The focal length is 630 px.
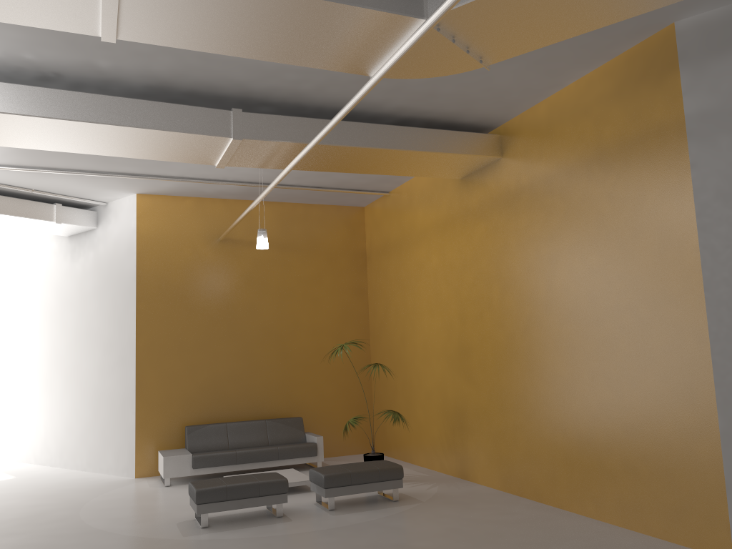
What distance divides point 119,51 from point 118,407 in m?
6.37

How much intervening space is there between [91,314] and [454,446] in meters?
6.51

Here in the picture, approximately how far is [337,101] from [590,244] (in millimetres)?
3088

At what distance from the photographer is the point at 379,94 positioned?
6.82 m

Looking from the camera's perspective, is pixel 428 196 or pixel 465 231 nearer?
pixel 465 231

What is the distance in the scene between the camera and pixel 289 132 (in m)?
6.81

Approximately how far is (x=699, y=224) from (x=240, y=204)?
24.9ft

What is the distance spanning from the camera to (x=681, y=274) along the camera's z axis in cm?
545

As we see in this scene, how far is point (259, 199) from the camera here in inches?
319

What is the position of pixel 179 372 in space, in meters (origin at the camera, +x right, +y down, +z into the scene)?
(-3.01, 1.58, 10.22)

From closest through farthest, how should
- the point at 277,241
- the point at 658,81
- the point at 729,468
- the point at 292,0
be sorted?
the point at 292,0, the point at 729,468, the point at 658,81, the point at 277,241

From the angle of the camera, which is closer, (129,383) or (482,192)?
(482,192)

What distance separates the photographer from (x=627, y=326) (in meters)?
5.99

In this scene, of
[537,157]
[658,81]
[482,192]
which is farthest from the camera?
[482,192]

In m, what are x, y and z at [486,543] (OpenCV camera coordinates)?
(1.08, 2.42, 5.70)

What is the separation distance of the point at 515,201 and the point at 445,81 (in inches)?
71.8

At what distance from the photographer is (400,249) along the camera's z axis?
34.4ft

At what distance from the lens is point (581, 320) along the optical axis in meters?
6.56

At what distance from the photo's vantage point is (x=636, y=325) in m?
5.89

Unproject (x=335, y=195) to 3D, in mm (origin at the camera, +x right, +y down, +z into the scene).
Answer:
(-527, -1369, 10989)

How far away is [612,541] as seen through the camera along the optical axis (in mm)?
5611

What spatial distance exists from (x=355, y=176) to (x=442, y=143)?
254 centimetres

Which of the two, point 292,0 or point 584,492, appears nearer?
point 292,0
